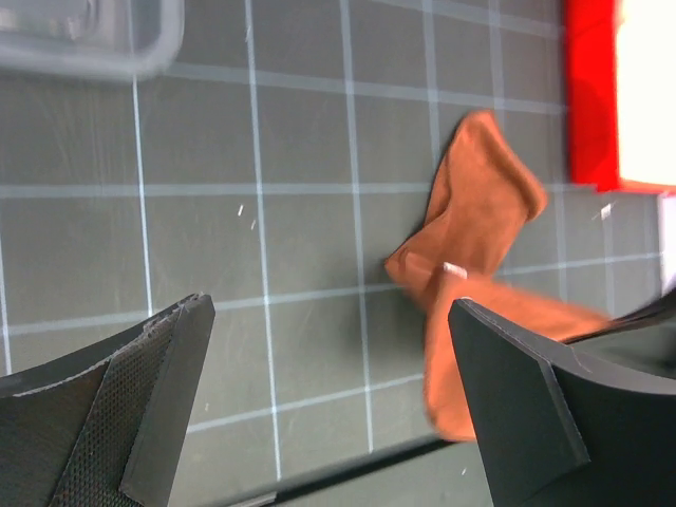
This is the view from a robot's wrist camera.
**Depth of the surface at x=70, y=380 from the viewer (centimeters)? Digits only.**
7.6

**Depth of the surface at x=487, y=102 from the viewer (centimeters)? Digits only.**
51.6

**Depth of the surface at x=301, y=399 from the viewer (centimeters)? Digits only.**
41.7

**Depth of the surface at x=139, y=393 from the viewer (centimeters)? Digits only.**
9.6

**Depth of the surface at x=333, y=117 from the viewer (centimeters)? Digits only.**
43.0

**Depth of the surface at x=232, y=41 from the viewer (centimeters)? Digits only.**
38.7

